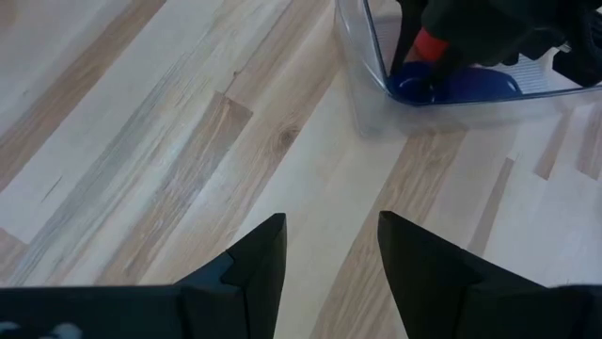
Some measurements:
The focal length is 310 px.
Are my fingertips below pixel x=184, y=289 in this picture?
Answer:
No.
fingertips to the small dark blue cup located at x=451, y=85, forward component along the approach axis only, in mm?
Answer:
194 mm ahead.
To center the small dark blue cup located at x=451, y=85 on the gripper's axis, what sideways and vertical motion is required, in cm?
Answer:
Shift 12.5 cm to the right and 3.6 cm up.
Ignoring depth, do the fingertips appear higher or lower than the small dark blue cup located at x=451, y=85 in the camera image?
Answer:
In the camera image, the fingertips appear lower than the small dark blue cup located at x=451, y=85.
